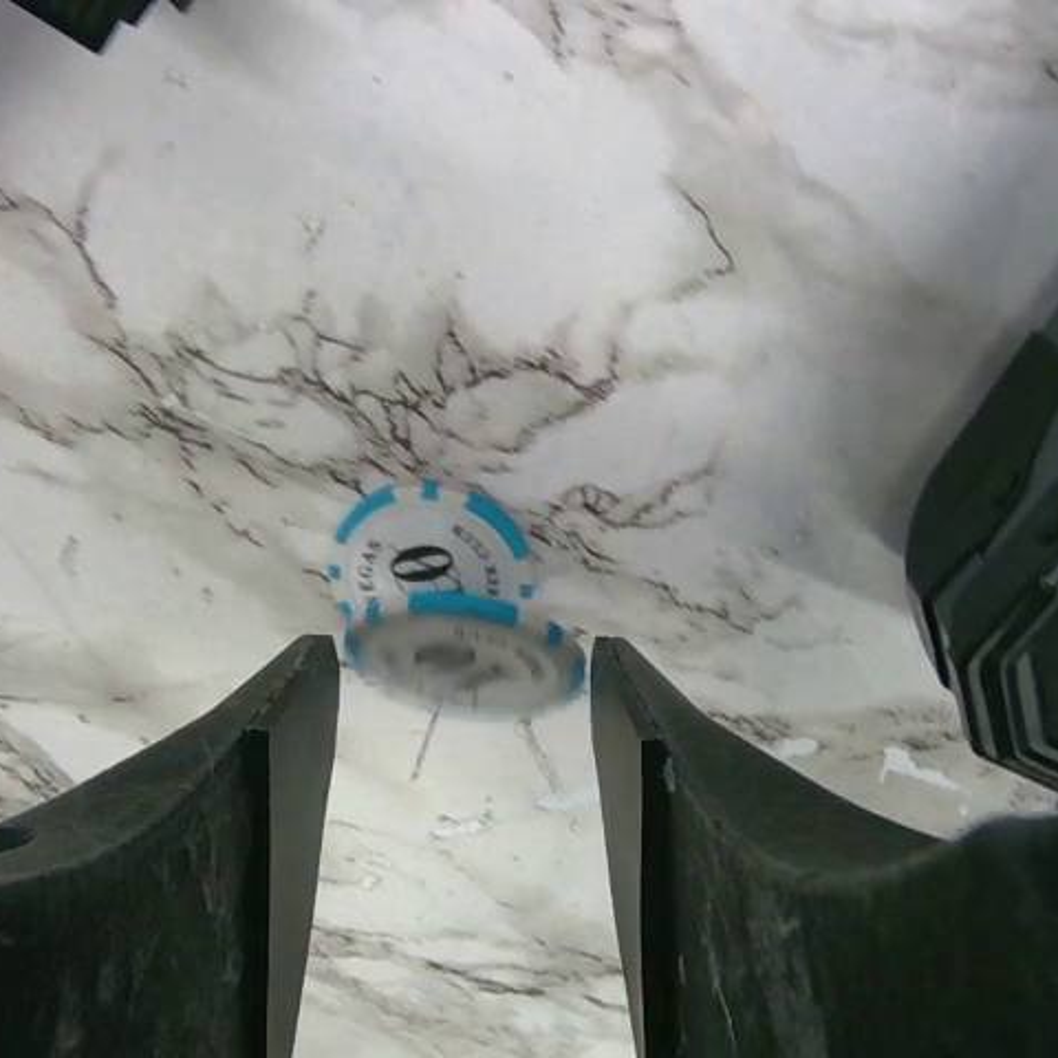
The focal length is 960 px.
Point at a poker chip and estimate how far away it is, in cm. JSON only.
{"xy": [428, 538], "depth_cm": 18.2}
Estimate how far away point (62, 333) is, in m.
0.173
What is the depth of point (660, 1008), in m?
0.092
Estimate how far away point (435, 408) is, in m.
0.172
